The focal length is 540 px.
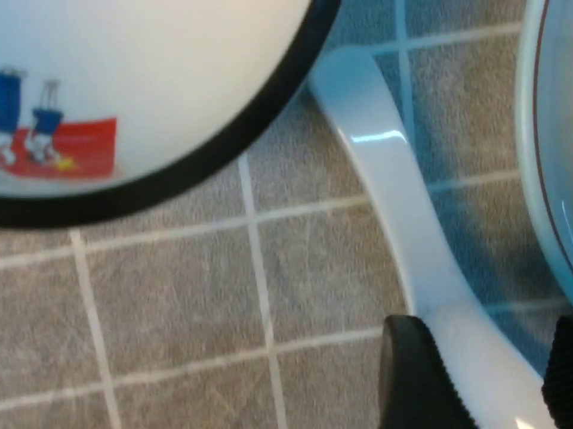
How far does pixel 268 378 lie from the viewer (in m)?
0.157

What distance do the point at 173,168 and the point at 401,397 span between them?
5.3 centimetres

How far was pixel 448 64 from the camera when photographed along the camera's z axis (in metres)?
0.146

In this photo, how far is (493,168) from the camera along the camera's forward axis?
0.154 metres

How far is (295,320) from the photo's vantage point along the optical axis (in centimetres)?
15.5

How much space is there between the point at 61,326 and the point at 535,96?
0.455 feet

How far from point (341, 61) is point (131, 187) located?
0.070m

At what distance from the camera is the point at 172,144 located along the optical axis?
95 millimetres

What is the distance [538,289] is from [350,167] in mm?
69

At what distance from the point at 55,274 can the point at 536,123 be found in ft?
0.431

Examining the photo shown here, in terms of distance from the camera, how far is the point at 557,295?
0.164 metres

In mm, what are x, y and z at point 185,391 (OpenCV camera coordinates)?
(-29, 51, 155)

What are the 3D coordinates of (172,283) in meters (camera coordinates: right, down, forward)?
(-0.031, 0.019, 0.148)

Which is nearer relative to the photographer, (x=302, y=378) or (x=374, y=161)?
(x=374, y=161)

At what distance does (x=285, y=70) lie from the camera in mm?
91

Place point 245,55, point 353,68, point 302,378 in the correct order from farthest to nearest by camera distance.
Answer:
point 302,378, point 353,68, point 245,55

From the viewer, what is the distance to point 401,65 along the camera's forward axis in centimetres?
14.5

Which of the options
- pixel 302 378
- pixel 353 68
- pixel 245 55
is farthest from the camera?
pixel 302 378

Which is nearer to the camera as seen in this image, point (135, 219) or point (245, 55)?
point (245, 55)

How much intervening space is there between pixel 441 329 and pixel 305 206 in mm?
49

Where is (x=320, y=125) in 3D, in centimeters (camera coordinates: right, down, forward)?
(0.9, -2.4, 14.5)

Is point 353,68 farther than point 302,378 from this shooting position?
No

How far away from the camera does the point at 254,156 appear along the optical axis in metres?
0.144
